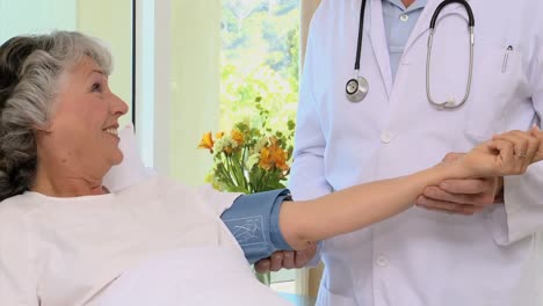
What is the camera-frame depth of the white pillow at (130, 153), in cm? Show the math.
Opposite edges: (123, 127), (148, 179)
Physical size across the view: about 14.1 cm
Size in the image = sqrt((148 - 123)^2 + (179 - 127)^2) = 58 px
Focal length: about 710 px
Depth = focal length * physical size / size in the image = 710 * 14.1 / 58 = 172.6 cm
